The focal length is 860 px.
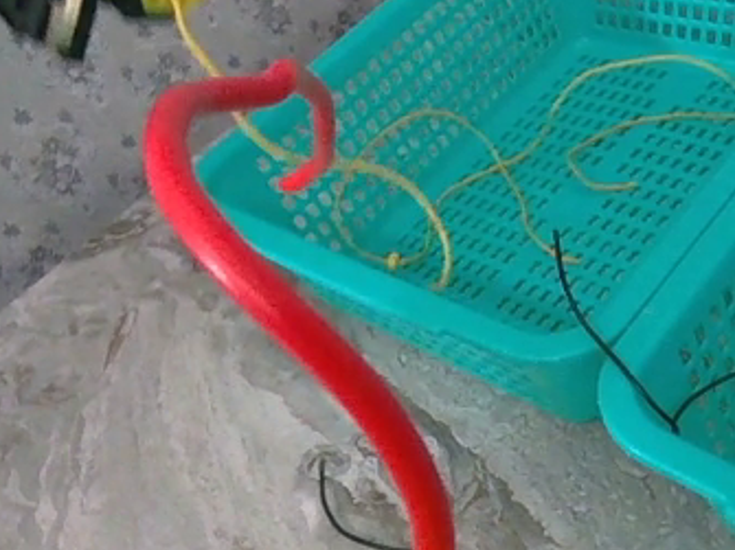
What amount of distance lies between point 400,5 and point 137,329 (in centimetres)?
26.1

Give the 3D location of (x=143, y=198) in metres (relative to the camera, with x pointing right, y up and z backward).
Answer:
(-0.169, 0.057, -0.671)

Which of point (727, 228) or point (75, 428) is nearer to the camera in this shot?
point (727, 228)

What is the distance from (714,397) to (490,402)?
128 mm

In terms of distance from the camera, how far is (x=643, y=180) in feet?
1.655

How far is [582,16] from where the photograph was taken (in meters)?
0.612

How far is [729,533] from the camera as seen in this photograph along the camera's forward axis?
0.341 m

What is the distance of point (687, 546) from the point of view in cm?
34.3

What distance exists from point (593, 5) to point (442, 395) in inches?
12.67

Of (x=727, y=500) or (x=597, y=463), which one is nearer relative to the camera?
(x=727, y=500)

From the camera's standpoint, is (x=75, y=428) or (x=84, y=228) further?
(x=84, y=228)

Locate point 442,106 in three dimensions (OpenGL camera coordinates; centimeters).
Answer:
(4.8, 10.7, -55.9)

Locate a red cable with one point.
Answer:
[354,380]

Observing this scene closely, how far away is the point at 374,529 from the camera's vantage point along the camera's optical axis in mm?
399

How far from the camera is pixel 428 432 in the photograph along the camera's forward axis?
16.88 inches

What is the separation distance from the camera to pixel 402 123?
54.1 centimetres

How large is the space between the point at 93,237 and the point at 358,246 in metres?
0.233

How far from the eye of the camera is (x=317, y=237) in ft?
1.687
